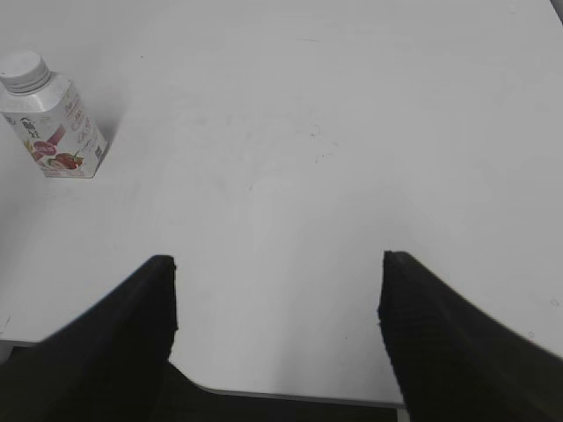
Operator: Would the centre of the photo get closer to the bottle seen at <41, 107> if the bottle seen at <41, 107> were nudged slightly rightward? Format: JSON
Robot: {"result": "yes"}
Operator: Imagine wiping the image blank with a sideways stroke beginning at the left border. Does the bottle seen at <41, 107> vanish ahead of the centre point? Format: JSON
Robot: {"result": "yes"}
